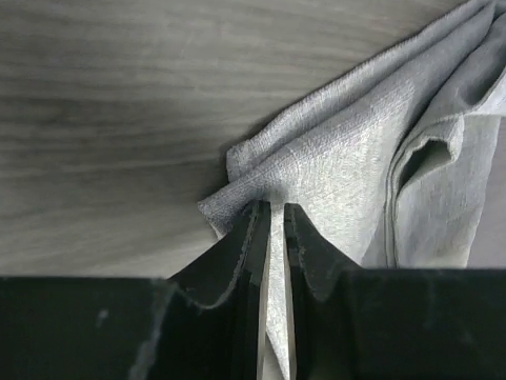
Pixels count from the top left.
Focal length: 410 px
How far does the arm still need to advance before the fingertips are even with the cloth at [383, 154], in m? Something like 0.032 m.
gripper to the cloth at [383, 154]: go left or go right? Hmm, right.
